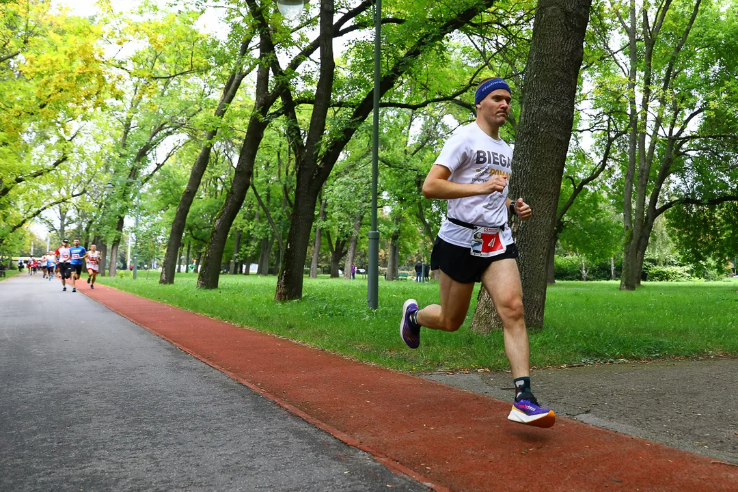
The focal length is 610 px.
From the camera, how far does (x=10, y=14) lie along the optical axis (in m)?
14.8

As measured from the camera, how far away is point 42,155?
2472 cm

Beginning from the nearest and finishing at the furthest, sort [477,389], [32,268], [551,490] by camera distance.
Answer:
1. [551,490]
2. [477,389]
3. [32,268]

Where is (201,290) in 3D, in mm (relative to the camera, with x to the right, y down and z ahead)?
(-5395, 1439, 19750)

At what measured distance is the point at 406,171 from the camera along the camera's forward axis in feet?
85.6

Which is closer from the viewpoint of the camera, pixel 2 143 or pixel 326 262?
pixel 2 143

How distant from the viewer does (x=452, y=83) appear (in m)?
19.0

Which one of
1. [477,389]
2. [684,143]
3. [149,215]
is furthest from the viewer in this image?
[149,215]

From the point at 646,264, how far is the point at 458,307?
63583 mm

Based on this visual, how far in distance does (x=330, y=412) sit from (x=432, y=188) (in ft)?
5.97

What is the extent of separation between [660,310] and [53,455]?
1310 centimetres

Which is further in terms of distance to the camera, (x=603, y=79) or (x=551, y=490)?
(x=603, y=79)

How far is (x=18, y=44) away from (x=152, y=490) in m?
16.4

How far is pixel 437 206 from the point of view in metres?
33.3

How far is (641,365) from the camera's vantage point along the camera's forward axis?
22.4 feet

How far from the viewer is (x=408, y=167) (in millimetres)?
26078

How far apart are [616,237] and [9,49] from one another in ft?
118

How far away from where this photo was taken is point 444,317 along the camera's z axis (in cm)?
454

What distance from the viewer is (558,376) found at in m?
6.08

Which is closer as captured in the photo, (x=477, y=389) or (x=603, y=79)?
(x=477, y=389)

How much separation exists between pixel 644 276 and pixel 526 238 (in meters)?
59.3

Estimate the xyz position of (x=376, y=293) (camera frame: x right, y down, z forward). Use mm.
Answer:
(161, 976, 12617)

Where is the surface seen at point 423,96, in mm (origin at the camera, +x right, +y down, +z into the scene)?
(1750, -4809, 19781)
